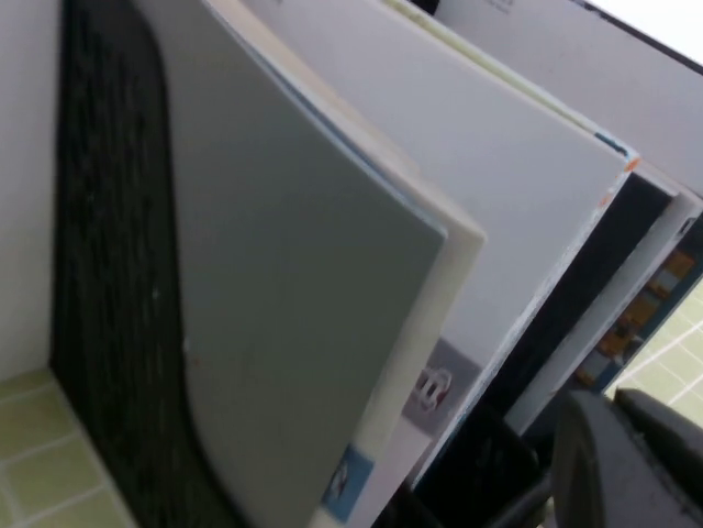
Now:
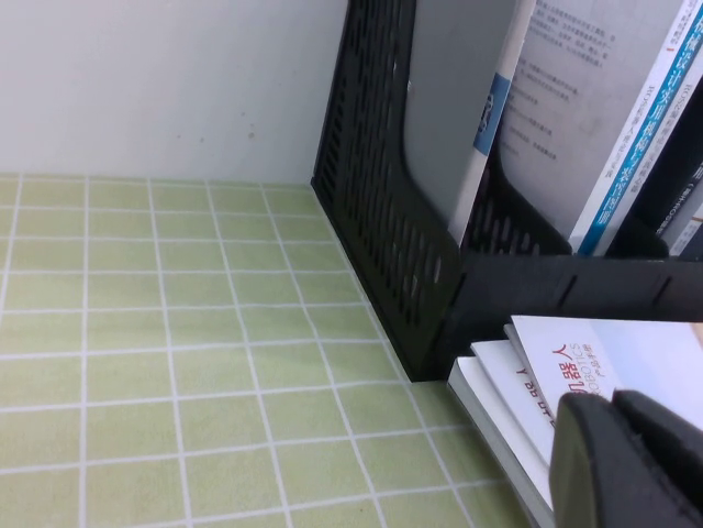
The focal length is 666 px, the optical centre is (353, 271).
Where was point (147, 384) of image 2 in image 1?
out of view
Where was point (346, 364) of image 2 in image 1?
out of view
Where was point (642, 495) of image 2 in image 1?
on the gripper
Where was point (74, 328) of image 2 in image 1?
out of view
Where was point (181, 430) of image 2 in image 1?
out of view
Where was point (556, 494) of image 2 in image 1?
on the gripper
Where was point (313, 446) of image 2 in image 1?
out of view
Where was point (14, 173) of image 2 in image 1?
out of view
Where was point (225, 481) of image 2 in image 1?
out of view
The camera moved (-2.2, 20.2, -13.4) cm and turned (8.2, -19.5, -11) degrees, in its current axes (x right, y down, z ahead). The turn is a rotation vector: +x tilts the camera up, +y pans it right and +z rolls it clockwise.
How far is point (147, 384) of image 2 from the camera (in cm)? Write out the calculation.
In image 1: out of view, so can't triangulate
Depth ≈ 39.8 cm
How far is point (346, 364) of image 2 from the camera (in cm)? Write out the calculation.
In image 1: out of view, so can't triangulate
Depth ≈ 44.9 cm
